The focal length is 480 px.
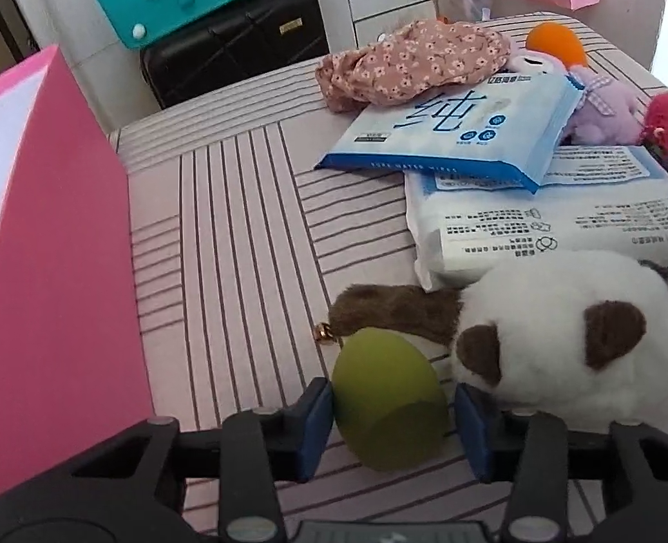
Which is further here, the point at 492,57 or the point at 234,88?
the point at 234,88

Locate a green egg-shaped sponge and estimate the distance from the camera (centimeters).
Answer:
[387, 404], 13.6 centimeters

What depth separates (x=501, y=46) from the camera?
0.236 m

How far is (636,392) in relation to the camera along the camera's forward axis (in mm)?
111

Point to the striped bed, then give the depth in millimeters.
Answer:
[233,241], 254 millimeters

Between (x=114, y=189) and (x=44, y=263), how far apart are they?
0.434 ft

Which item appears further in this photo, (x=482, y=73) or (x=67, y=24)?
(x=67, y=24)

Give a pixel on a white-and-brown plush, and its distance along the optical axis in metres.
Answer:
(573,332), 0.115 metres

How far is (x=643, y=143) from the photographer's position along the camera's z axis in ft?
0.723

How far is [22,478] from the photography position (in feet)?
0.307

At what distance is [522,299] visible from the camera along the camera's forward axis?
0.424ft

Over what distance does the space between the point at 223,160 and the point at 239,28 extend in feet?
2.018

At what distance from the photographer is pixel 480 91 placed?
235 millimetres

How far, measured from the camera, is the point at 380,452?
142 mm

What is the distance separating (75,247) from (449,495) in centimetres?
18.0

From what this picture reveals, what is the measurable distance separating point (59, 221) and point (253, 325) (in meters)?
0.100

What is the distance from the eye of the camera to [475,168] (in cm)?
20.3

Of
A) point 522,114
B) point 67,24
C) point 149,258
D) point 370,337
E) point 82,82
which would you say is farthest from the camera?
point 82,82

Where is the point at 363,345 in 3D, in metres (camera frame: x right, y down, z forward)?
(0.009, 0.023, 0.151)

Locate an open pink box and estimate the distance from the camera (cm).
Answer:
(52,267), 15.8 cm

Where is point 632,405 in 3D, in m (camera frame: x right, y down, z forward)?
(0.082, 0.038, 0.112)
